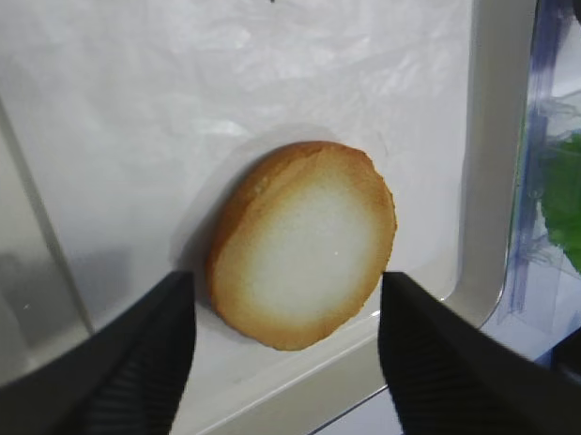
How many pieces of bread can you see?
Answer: Just one
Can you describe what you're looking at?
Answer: I see a piece of bread, like a bun half with its cut side up, lying in a pale tray between the dark tips of my gripper, with something in clear plastic off to the right.
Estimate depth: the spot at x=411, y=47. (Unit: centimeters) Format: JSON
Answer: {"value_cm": 21.1}
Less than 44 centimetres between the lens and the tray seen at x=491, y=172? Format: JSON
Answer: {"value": true}
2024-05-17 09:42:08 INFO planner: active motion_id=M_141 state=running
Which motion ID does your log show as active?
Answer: M_141
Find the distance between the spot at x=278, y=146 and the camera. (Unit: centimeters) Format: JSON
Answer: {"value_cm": 19.6}
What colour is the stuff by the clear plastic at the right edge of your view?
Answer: It is green.
